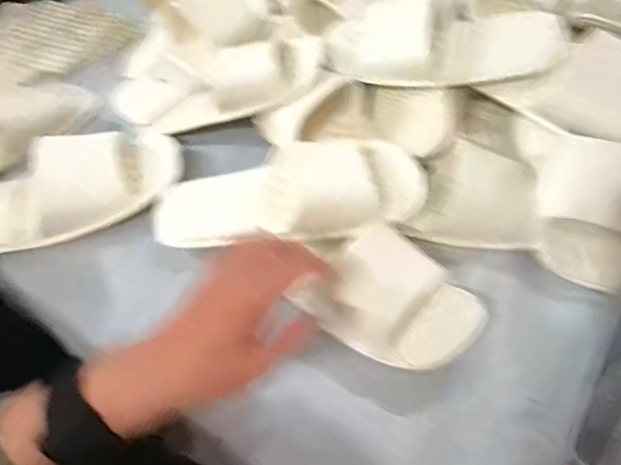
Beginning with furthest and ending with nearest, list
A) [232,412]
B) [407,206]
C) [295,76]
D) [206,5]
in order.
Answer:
[206,5] → [295,76] → [407,206] → [232,412]

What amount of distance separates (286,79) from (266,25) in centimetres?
16.0

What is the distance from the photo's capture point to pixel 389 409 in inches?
14.59

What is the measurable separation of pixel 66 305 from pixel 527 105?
47.6 cm

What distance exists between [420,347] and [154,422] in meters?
0.201

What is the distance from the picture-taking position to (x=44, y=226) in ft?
1.591

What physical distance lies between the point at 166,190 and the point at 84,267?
0.359 feet

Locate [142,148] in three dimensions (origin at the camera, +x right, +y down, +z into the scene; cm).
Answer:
(-18.6, -9.3, 52.7)

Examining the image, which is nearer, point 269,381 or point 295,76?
point 269,381

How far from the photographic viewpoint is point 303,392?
0.380 meters

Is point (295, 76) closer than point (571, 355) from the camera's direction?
No

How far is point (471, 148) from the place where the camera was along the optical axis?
0.480 m

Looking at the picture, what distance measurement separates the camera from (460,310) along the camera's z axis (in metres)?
0.386

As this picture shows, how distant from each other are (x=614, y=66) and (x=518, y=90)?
7.9 cm

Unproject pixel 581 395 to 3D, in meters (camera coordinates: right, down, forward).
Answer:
(0.209, 0.126, 0.374)

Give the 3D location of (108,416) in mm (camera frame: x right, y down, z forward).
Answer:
(-110, 100, 257)

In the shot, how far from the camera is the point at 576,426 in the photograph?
14.16 inches

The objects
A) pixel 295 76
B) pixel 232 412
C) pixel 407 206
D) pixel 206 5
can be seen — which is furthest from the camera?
pixel 206 5

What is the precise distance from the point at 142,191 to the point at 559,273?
405 mm

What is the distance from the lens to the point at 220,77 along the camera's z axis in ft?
1.830

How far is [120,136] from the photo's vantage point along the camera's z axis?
0.532 m

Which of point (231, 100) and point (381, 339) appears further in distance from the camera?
point (231, 100)

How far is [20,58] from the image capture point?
0.693 metres
